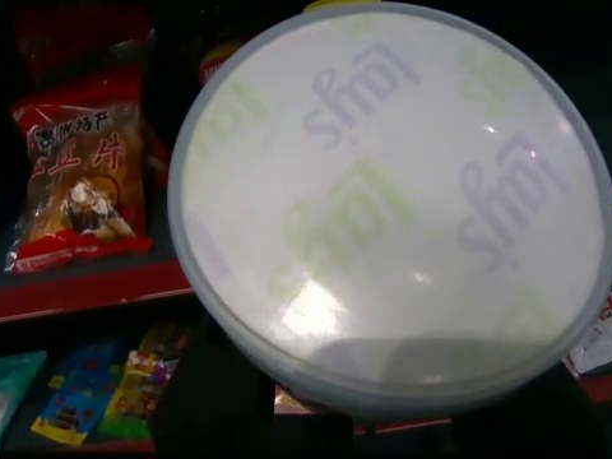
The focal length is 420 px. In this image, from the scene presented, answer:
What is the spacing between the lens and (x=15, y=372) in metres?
0.981

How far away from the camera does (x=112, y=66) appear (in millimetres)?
599

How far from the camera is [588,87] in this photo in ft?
1.901

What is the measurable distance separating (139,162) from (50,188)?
0.359 ft

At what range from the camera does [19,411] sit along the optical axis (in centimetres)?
93.1

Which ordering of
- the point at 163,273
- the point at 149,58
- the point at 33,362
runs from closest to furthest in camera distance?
the point at 163,273, the point at 149,58, the point at 33,362

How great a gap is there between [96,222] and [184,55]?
272mm

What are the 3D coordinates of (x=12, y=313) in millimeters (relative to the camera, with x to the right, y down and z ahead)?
(-356, 102, 513)

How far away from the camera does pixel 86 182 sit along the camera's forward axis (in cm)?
51.0

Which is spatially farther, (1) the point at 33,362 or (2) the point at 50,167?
(1) the point at 33,362

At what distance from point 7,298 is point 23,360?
2.013 feet

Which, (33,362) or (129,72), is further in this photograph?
(33,362)

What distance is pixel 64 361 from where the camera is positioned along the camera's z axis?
944mm

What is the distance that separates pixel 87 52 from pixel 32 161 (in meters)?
0.177

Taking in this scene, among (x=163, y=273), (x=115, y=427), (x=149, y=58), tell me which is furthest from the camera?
(x=115, y=427)

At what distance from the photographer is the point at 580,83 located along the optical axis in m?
0.590

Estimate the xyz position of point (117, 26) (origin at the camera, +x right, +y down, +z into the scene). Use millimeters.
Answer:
(-266, -289, 603)

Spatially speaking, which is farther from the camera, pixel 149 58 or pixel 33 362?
pixel 33 362

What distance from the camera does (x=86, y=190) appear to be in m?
0.507

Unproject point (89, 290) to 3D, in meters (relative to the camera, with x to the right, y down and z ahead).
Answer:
(-0.252, 0.071, 0.494)

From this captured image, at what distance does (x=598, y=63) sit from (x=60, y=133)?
0.792 m

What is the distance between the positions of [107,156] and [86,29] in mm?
222

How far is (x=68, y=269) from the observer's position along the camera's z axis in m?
0.508
